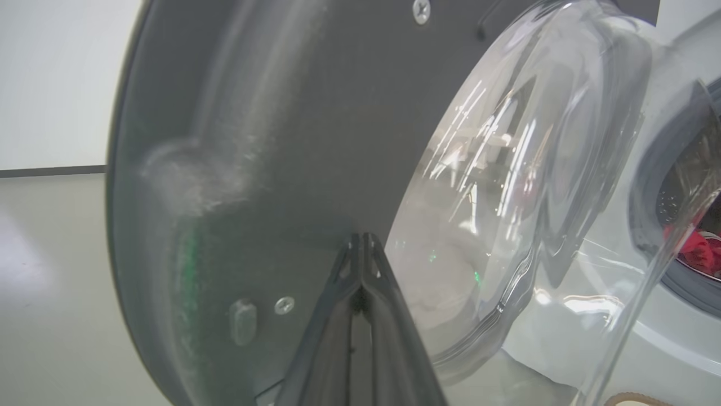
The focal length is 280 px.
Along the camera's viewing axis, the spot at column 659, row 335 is 39.8 centimetres out.
